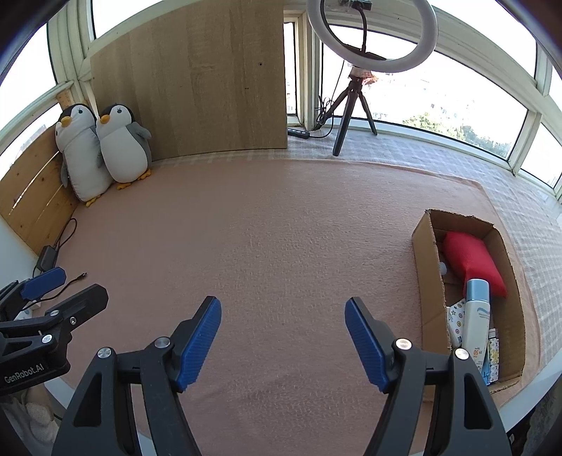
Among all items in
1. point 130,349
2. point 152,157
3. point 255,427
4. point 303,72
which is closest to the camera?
point 255,427

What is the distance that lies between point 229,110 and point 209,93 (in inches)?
2.49

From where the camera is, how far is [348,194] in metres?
0.361

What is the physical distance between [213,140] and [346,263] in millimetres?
404

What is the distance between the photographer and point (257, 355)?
0.220 metres

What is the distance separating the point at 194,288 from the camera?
272 millimetres

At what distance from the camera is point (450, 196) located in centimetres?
35.6

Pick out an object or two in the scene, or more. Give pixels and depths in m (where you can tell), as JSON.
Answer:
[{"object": "red pouch", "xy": [471, 259]}, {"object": "pink mat", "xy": [281, 228], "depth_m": 0.324}]

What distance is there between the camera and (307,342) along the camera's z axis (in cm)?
22.7

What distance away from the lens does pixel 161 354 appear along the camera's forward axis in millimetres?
64

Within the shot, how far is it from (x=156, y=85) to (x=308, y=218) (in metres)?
0.470

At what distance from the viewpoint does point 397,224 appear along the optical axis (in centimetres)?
31.8

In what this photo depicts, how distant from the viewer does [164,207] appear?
0.370m

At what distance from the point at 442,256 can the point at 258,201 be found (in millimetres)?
317

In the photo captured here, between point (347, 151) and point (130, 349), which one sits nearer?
point (130, 349)

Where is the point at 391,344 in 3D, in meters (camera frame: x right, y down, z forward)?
(0.043, 0.040, 0.071)

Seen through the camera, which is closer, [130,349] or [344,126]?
[130,349]

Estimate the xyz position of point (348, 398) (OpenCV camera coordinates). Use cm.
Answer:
(7.2, 16.9, 18.4)
